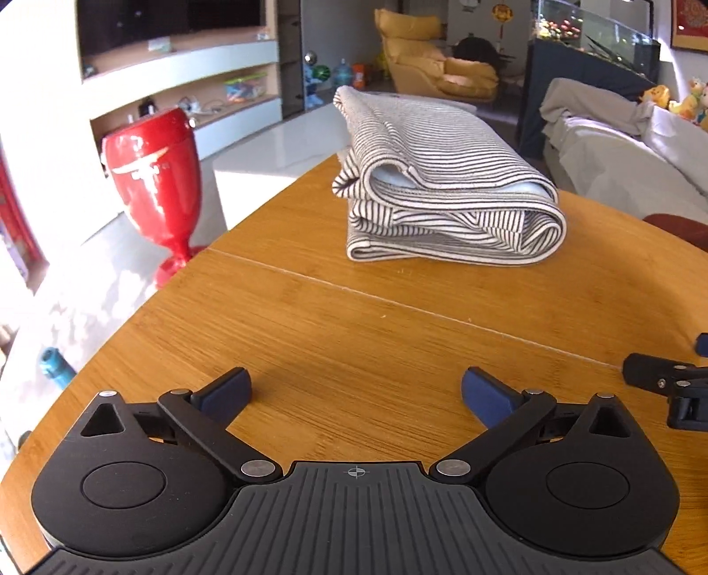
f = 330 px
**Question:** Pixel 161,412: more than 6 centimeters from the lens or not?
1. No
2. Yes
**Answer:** 2

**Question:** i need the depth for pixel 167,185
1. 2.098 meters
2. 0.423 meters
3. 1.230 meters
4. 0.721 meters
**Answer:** 4

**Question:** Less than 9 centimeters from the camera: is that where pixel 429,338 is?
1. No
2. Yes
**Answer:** 1

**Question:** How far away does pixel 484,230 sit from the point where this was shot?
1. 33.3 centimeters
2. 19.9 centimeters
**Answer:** 2

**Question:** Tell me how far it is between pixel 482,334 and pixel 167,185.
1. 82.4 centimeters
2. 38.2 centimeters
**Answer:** 1

